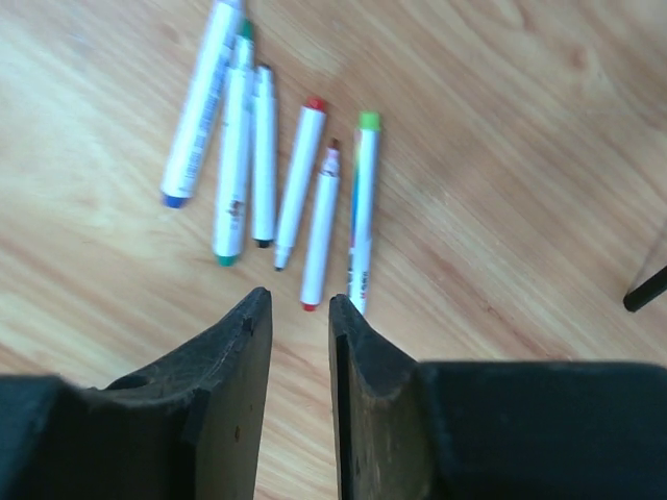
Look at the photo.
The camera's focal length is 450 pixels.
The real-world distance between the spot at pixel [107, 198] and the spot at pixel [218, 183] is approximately 2.2 inches.
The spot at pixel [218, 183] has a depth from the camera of 8.5 inches.
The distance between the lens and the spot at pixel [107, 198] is 8.5 inches.
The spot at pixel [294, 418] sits 10.4 inches from the camera.
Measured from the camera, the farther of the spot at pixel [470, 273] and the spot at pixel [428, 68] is the spot at pixel [470, 273].
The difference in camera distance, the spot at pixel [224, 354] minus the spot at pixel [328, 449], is -7.2 inches.
